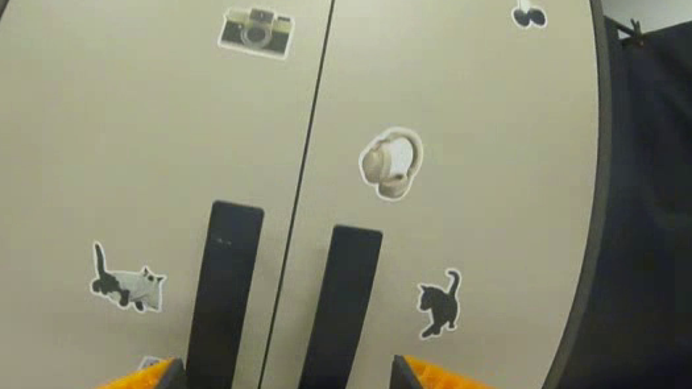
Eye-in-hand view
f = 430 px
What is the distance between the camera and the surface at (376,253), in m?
0.254 metres.
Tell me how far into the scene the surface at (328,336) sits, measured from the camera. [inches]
9.7 inches.
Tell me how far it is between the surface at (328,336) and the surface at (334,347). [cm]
0.9 centimetres.
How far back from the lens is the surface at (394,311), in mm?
271 millimetres.
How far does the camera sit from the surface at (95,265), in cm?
22.7 centimetres.
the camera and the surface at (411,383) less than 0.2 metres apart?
Yes.
